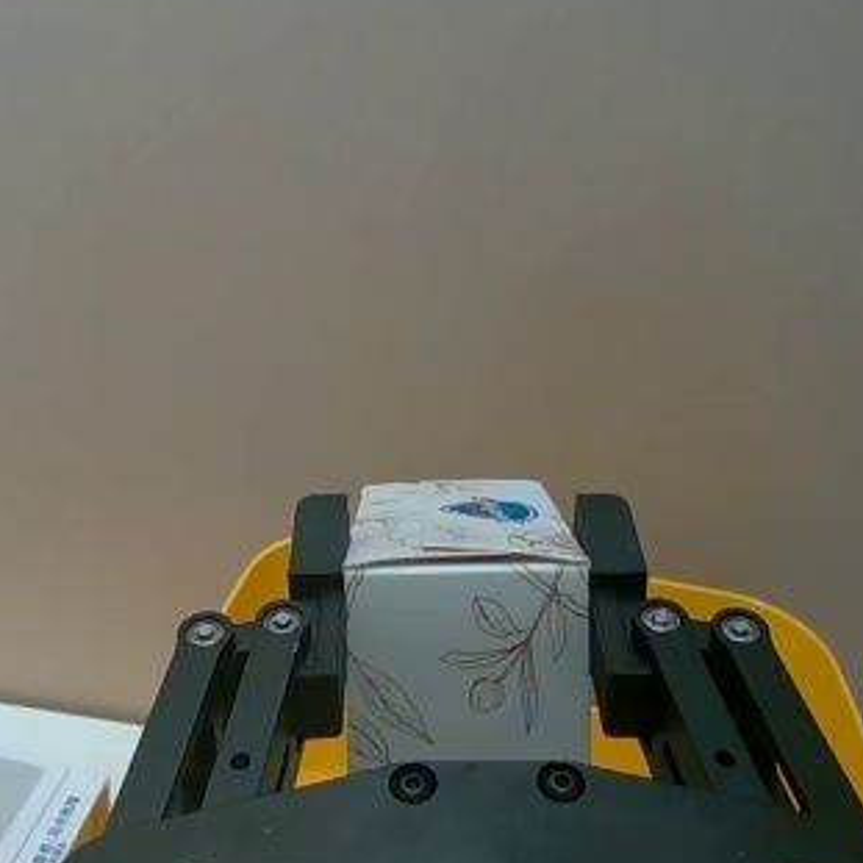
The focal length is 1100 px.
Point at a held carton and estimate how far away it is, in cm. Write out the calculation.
Position in the image: (464, 631)
Endpoints: (347, 628), (585, 617)
Apparent size = sqrt((585 - 347)^2 + (628 - 617)^2) = 238 px
Actual size: about 3.4 cm
Depth = focal length * actual size / apparent size = 1100 * 3.4 / 238 = 15.7 cm
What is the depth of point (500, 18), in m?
0.34
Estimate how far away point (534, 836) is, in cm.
11.0
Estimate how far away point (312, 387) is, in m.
0.40
